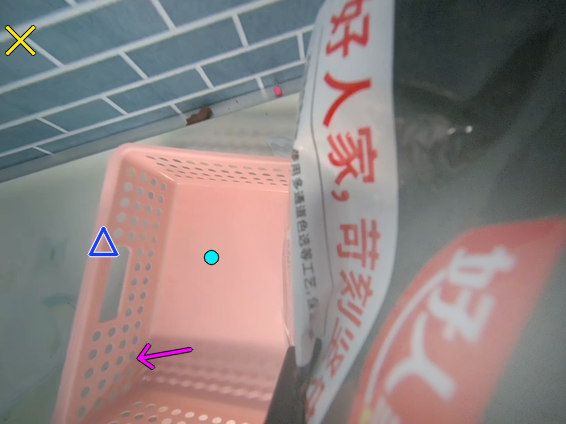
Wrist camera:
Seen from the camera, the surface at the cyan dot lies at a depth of 11.6 inches.
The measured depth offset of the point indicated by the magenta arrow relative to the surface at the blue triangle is 1.8 inches.
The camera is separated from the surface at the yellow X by 9.4 inches.
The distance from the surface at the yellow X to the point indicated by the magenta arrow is 12.4 inches.
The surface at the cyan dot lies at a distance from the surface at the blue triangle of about 4.1 inches.
